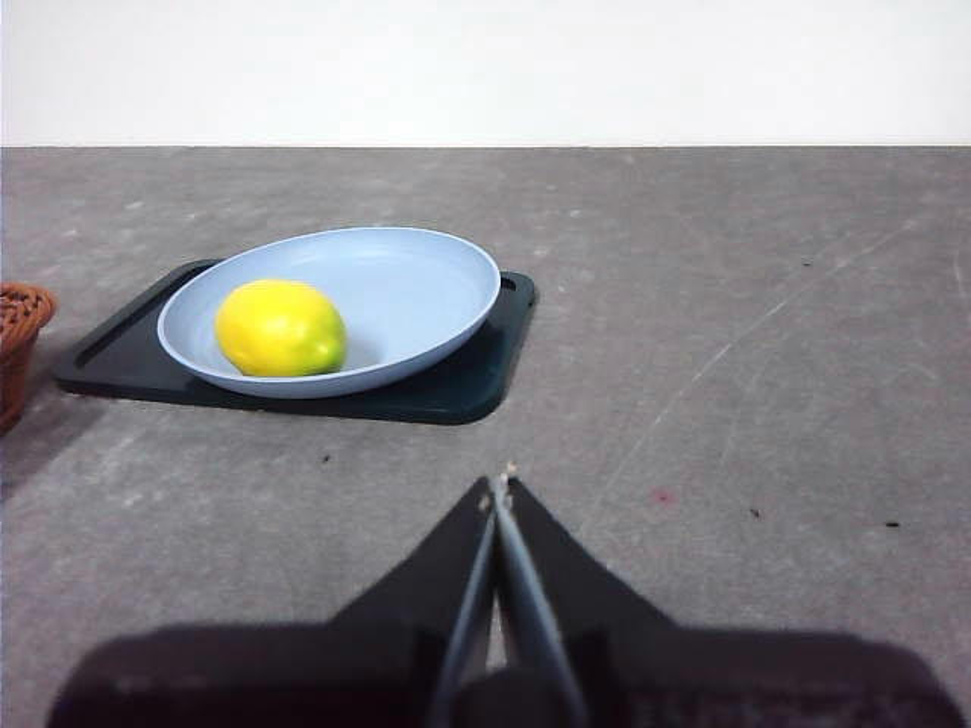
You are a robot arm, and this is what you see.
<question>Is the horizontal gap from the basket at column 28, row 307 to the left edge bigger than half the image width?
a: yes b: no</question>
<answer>b</answer>
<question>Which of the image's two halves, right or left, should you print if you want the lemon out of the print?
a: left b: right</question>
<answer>b</answer>
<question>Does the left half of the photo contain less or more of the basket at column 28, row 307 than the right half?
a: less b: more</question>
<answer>b</answer>
